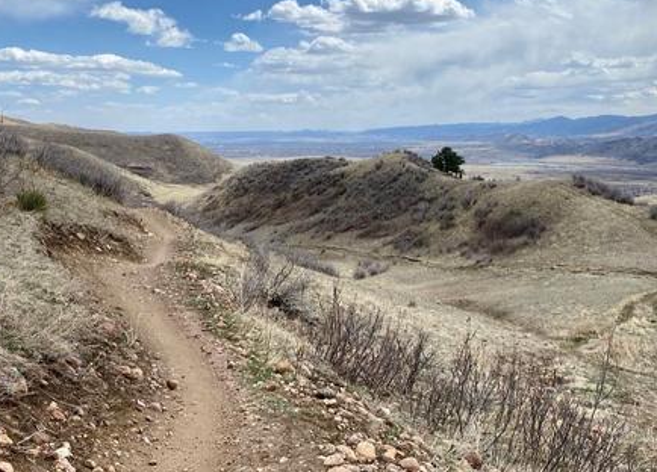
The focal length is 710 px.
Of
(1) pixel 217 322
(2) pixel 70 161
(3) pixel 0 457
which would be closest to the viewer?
(3) pixel 0 457

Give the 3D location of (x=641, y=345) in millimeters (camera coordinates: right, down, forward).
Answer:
(7686, 2684, 18065)

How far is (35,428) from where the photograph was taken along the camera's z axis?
5354 mm

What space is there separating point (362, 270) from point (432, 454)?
2905 centimetres

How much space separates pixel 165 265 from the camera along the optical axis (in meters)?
13.6

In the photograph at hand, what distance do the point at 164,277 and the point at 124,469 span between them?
7.19m

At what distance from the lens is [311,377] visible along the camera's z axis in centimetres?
762

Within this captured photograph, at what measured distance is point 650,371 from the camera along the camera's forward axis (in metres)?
16.3

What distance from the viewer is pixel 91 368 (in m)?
6.78

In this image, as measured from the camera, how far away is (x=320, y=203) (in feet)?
179

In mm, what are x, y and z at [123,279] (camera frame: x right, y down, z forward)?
(-3434, 722, 11808)

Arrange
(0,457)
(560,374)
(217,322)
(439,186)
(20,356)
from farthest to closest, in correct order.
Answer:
(439,186), (560,374), (217,322), (20,356), (0,457)

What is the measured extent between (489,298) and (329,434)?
20.5 metres

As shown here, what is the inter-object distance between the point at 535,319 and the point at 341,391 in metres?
15.6

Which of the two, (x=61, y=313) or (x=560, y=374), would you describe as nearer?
(x=61, y=313)

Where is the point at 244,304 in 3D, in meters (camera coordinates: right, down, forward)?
(-1.35, 1.10, 11.39)

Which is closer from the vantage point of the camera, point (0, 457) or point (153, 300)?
point (0, 457)

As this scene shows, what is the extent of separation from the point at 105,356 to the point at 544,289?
20.8 meters

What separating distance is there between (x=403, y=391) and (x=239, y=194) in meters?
55.4

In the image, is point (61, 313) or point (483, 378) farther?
point (483, 378)

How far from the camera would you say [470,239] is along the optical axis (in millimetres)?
38970

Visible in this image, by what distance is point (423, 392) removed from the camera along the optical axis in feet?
30.3

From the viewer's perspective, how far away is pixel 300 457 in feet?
17.8
